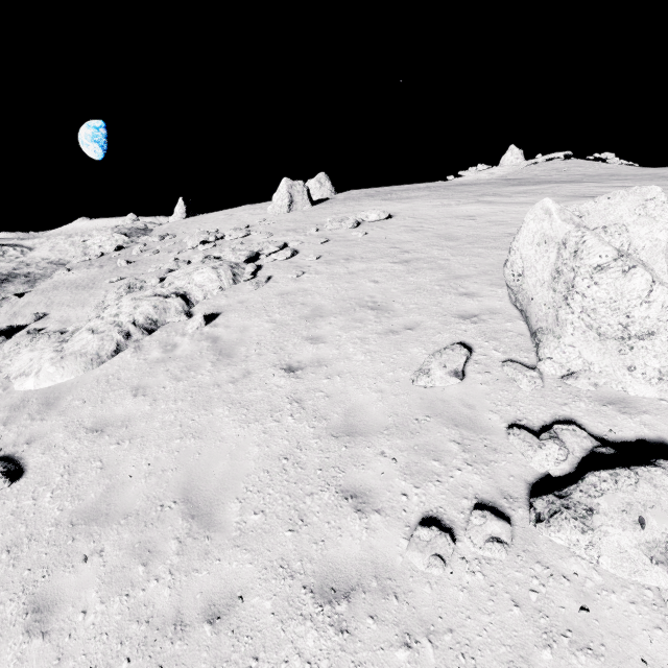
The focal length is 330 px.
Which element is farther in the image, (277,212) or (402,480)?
(277,212)

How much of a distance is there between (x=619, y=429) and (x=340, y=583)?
440 centimetres

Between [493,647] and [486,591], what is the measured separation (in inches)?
18.0

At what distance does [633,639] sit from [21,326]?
17.7m

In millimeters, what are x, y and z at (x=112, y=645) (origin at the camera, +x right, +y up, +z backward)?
(-2488, -3494, -3746)

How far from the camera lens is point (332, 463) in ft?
17.0

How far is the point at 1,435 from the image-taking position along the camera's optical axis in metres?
7.16

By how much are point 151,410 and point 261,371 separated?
93.9 inches

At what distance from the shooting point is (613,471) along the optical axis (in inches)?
151

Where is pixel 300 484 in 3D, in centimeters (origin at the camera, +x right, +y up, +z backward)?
(-51, -225, -498)

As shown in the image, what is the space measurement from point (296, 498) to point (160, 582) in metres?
1.92

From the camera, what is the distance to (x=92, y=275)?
1756 centimetres

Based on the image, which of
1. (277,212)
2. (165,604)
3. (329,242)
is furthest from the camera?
(277,212)

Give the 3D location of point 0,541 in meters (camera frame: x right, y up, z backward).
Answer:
(-5.07, -3.15, -5.08)

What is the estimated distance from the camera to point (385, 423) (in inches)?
223

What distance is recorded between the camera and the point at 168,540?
4637mm

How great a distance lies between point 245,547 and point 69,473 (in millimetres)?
3933

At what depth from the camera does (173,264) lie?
51.0 ft

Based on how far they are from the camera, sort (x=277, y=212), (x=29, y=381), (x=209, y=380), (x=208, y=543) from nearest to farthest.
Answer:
(x=208, y=543) → (x=209, y=380) → (x=29, y=381) → (x=277, y=212)

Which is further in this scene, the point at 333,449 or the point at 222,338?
the point at 222,338

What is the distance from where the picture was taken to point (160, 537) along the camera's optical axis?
185 inches

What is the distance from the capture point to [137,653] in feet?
12.0

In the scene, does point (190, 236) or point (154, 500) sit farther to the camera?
point (190, 236)
